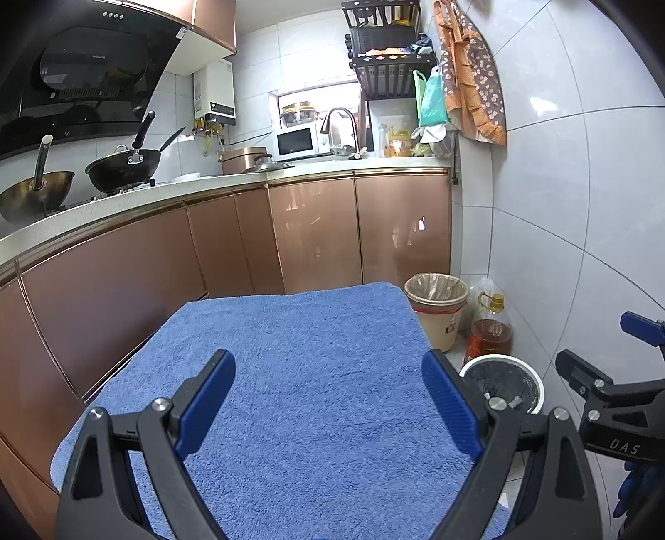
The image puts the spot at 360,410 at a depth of 291 mm.
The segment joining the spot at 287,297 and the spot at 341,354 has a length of 256 mm.
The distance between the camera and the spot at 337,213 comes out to 1221 mm.
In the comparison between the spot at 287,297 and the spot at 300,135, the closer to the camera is the spot at 287,297.
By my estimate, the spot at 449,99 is 672 mm from the camera.
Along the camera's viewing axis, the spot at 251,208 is 1103 mm out.
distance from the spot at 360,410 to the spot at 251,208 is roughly 1028 mm
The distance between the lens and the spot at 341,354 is 404 mm.
